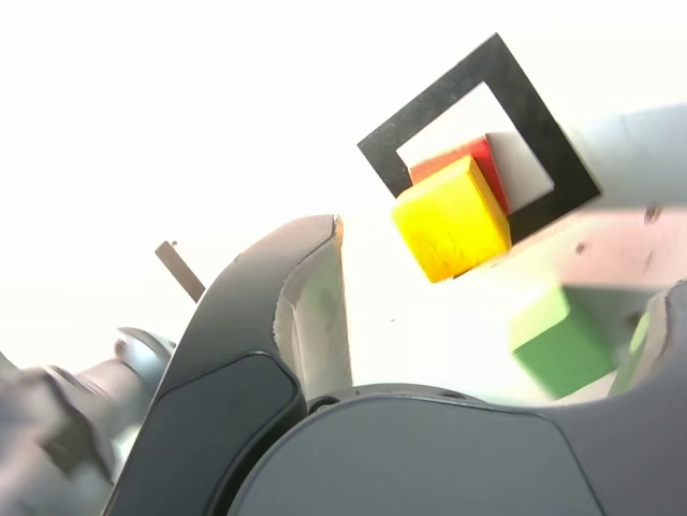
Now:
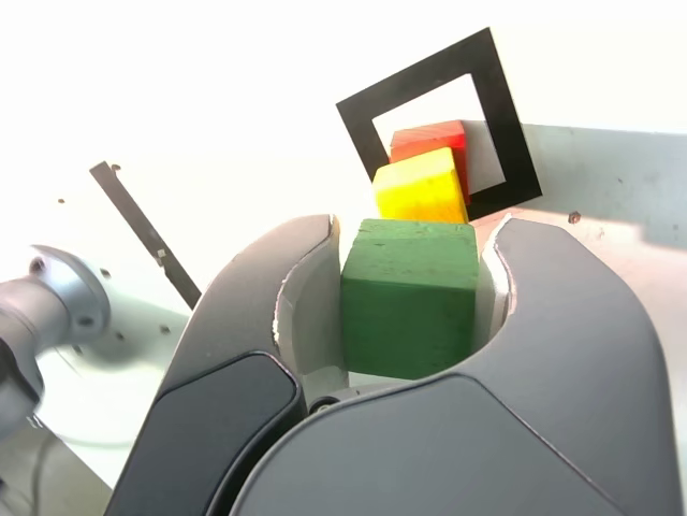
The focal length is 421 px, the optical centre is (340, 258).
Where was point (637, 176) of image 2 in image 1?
out of view
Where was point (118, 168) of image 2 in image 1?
[175, 243]
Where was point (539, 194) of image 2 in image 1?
[597, 192]
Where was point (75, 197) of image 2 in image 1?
[144, 277]
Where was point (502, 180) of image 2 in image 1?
[550, 187]
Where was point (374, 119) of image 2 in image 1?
[397, 150]
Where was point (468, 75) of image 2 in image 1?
[483, 84]
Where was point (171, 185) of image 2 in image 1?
[221, 252]
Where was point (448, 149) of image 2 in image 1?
[468, 157]
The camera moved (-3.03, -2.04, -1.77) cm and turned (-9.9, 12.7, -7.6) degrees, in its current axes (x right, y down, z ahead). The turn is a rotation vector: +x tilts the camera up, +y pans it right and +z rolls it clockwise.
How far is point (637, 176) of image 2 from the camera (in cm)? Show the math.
Match in image 1: out of view, so can't triangulate
Estimated depth ~ 25.2 cm
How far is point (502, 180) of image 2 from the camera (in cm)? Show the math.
Match in image 1: (550, 187)
Lens distortion: small
With the camera's turn undone = (550, 187) rotated by (9.9, -12.7, 7.6) degrees = (461, 140)
Shift in x = 461 - 502 = -41 px
Pixels from centre = 461 - 340 = 121 px
Depth = (focal length * move right - pixels from centre * move ahead) / shift = (421 * (-3.03) - 121 * (-1.77)) / (-41) = (-1275.63 - (-214.17)) / (-41) = -1061.46 / (-41) = 25.9 cm
